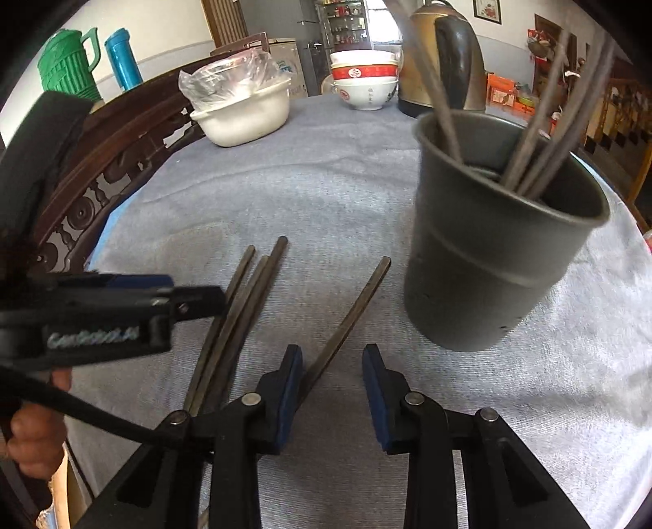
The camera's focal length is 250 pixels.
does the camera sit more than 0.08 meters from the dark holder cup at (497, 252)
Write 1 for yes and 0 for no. 0
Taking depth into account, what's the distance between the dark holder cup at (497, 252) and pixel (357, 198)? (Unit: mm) Estimated: 162 millimeters.
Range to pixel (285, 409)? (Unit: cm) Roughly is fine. 8 centimeters, roughly.
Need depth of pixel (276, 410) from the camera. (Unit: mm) Close to 74 millimeters.
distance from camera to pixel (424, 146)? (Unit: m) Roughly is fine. Its depth is about 0.06 meters.
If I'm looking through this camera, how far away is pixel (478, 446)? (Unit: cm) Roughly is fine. It's about 6 centimeters away.
